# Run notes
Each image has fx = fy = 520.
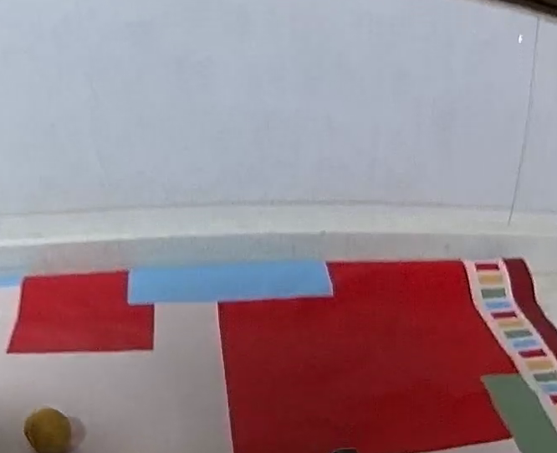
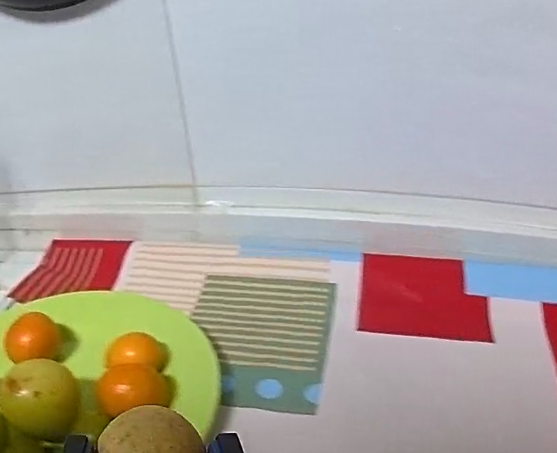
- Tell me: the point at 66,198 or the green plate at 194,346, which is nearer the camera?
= green plate at 194,346
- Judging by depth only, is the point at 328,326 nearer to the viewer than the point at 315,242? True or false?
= true
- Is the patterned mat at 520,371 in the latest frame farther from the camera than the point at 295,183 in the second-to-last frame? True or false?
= false
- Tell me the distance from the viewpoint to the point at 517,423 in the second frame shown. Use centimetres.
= 28.5
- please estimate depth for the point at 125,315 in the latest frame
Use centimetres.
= 36.5
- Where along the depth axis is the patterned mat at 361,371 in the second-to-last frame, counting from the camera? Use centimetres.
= 33.0
